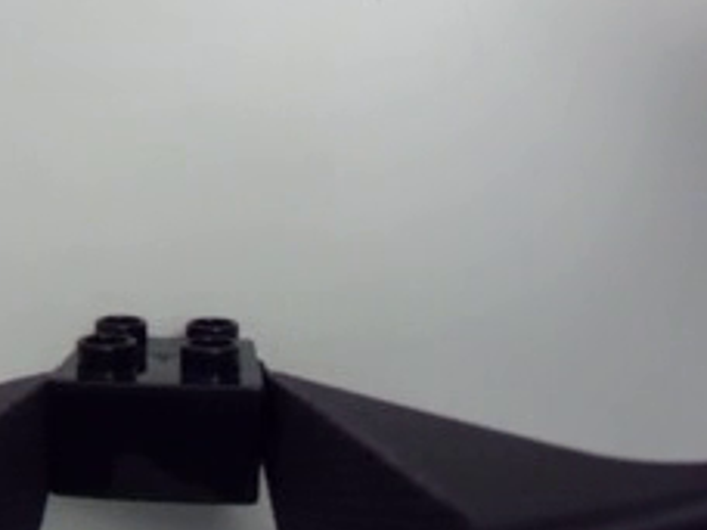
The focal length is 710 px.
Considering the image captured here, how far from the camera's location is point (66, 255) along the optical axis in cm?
12.3

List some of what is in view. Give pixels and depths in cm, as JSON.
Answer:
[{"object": "black brick", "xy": [162, 392], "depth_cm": 9.4}]

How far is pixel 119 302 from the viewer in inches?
4.93

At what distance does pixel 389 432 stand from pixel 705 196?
10.4 centimetres

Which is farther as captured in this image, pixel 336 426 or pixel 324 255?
pixel 324 255

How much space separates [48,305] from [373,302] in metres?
0.061

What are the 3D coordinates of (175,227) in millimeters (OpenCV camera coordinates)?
(-32, -7, 125)

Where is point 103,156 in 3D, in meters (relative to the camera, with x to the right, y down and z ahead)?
(-0.045, -0.020, 0.122)

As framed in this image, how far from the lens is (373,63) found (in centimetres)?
12.7

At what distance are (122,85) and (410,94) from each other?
2.10 inches

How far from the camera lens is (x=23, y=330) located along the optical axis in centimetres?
12.3

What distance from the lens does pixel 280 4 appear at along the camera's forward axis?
0.123 meters

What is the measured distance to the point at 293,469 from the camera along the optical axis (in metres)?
0.089

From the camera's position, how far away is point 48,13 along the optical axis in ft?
0.384

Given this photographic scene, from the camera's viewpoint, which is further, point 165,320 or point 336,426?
point 165,320

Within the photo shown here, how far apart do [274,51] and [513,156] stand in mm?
49

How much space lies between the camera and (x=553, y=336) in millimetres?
138
